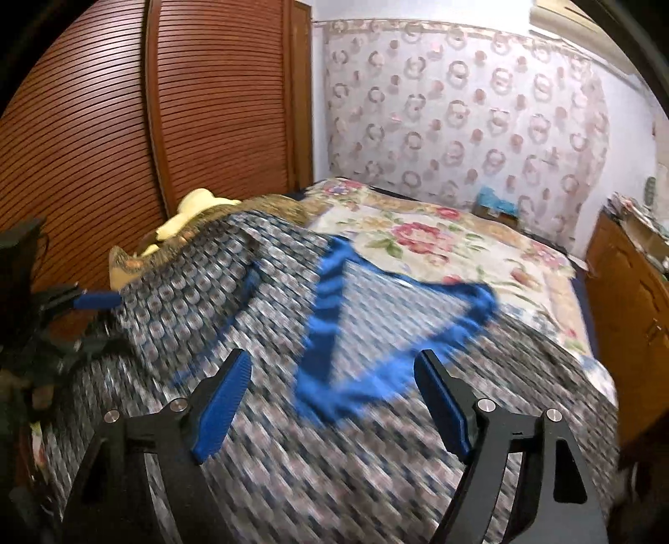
1. Is it the case that point 174,413 lies farther from the camera than point 365,474? (yes/no)
no
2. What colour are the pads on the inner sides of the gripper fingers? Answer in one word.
Blue
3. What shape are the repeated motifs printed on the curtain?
Rings or circles
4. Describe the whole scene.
A bedroom is seen from a gripper camera, with a patterned grey and black cloth with blue edging spread in front on a bed. Behind it is a flowery bedspread, with a patterned curtain along the back wall. Wooden slatted doors stand on the left and a wooden cabinet with items on top is on the right.
5. Is it more than 0.62 m from the camera to the floral bedspread seen at 439,234? (yes/no)
yes
6. closest to cam between point 344,499 and point 476,186?
point 344,499
